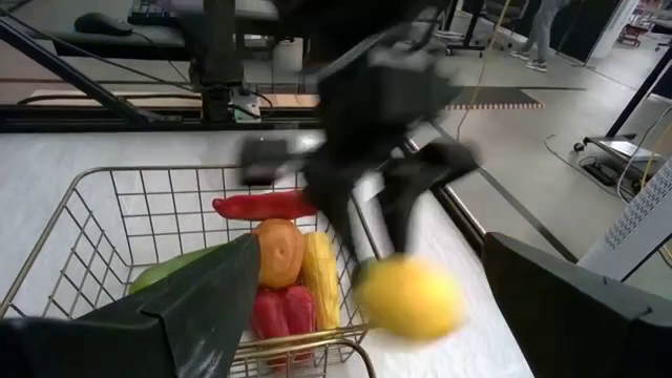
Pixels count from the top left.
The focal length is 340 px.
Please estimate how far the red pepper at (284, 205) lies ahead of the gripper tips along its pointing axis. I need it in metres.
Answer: Something like 0.254 metres.
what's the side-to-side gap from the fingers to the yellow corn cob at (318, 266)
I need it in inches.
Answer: Close to 1.4 inches left.
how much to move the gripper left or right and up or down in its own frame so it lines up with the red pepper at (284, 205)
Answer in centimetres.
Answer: To line the gripper up with the red pepper at (284, 205) in its own frame, it should move 7.4 centimetres left and 9.2 centimetres down.
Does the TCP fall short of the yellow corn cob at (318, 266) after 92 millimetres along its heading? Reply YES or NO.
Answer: YES
